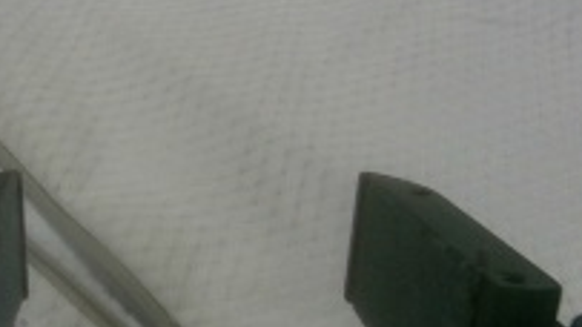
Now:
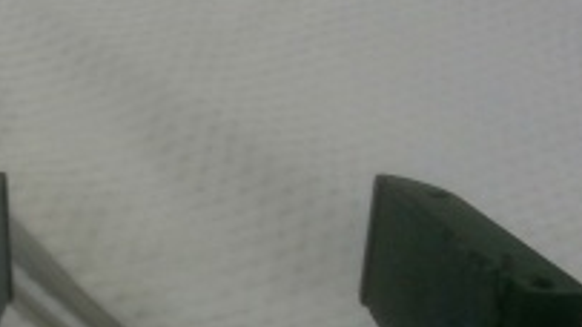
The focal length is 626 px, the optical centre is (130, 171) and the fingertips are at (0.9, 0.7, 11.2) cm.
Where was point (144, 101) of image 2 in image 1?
[234, 133]
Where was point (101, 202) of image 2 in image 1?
[195, 234]
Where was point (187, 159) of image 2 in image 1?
[280, 193]
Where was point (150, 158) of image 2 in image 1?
[242, 190]
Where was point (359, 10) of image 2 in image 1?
[447, 43]
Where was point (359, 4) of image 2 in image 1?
[447, 37]
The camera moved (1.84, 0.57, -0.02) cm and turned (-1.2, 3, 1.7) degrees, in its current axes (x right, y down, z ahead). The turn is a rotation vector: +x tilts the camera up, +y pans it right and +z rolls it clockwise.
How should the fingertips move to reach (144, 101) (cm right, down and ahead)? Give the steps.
In image 1: (234, 133)
Lens distortion: small
With the camera's turn undone = (234, 133) rotated by (1.2, -3, -1.7) degrees = (199, 118)
Parallax in x = 199 − 144 = 55 px
Pixels from centre = 199 − 130 = 69 px
Depth = (focal length × move right − pixels from centre × move ahead) / parallax = (626 × 1.84 − 69 × (-0.02)) / 55 = (1151.84 − (-1.38)) / 55 = 1153.22 / 55 = 21.0 cm
Right of the camera = (x − centre x) × depth / focal length = (144 − 130) × 21.0 / 626 = 0.5 cm
Down from the camera = (y − centre y) × depth / focal length = (101 − 171) × 21.0 / 626 = -2.3 cm
Offset = (right, down, depth) − fingertips = (0.5, -2.3, 21.0) − (0.9, 0.7, 11.2) = (-0.4, -3.0, 9.8) cm
Between the fingers? no
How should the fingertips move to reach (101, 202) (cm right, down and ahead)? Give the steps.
In image 1: (195, 234)
Lens distortion: small
With the camera's turn undone = (195, 234) rotated by (1.2, -3, -1.7) degrees = (164, 219)
Parallax in x = 164 − 101 = 63 px
Pixels from centre = 164 − 130 = 34 px
Depth = (focal length × move right − pixels from centre × move ahead) / parallax = (626 × 1.84 − 34 × (-0.02)) / 63 = (1151.84 − (-0.68)) / 63 = 1152.52 / 63 = 18.3 cm
Right of the camera = (x − centre x) × depth / focal length = (101 − 130) × 18.3 / 626 = -0.8 cm
Down from the camera = (y − centre y) × depth / focal length = (202 − 171) × 18.3 / 626 = 0.9 cm
Offset = (right, down, depth) − fingertips = (-0.8, 0.9, 18.3) − (0.9, 0.7, 11.2) = (-1.7, 0.2, 7.1) cm
Between the fingers? no
